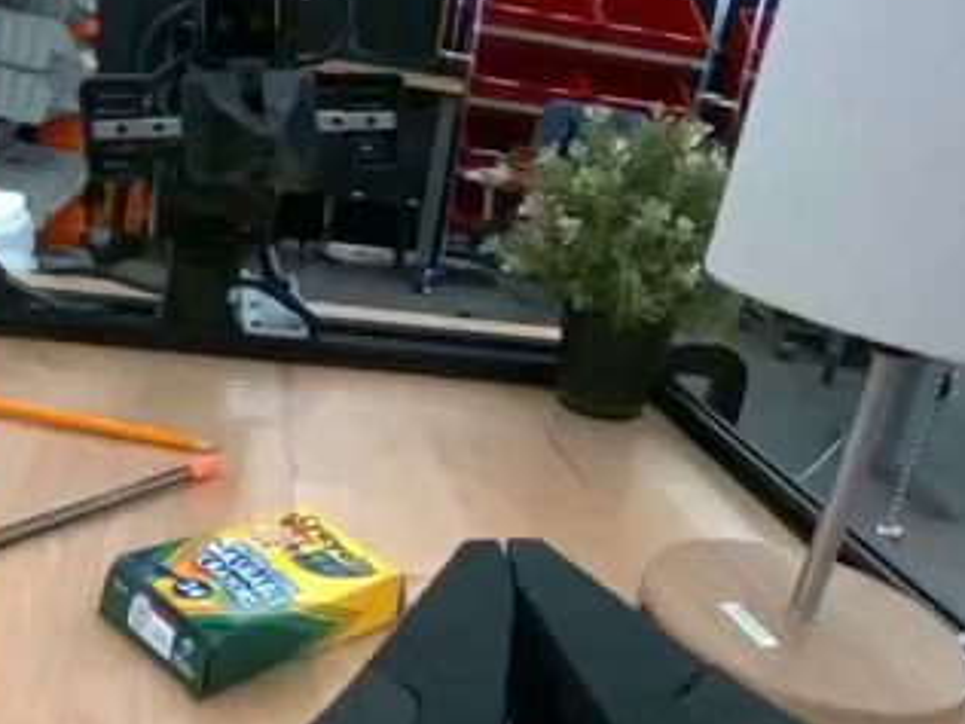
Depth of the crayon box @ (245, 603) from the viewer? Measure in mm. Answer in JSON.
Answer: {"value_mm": 386}
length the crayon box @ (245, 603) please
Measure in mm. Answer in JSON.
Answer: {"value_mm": 110}
